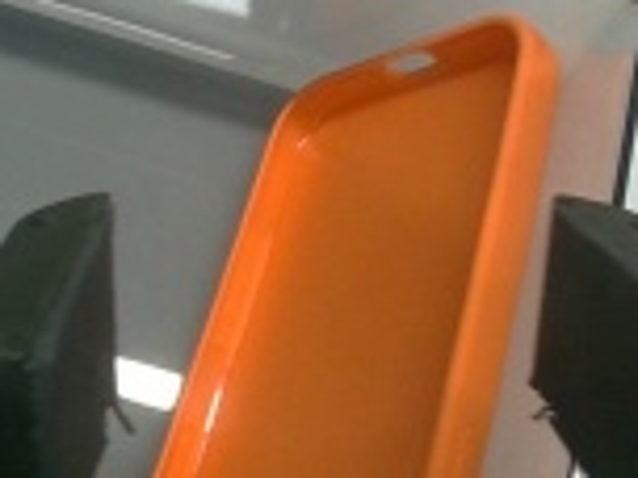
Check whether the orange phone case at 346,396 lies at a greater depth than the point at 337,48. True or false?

false

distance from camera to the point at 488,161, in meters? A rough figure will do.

approx. 0.18 m

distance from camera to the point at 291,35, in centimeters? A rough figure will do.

approx. 25 cm

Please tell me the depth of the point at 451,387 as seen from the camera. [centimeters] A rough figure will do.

approx. 15 cm

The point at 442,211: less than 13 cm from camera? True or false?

false

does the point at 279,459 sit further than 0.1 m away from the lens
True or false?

true

